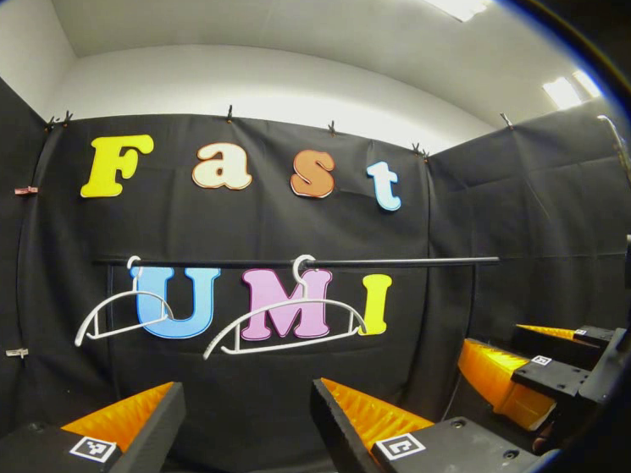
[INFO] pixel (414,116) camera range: 184.1 cm
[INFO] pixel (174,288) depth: 84.1 cm
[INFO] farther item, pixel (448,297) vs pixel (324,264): pixel (448,297)
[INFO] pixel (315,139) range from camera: 120.5 cm
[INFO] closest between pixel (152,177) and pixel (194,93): pixel (152,177)
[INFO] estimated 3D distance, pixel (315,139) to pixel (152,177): 75.0 cm
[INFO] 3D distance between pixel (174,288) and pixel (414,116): 208.8 cm
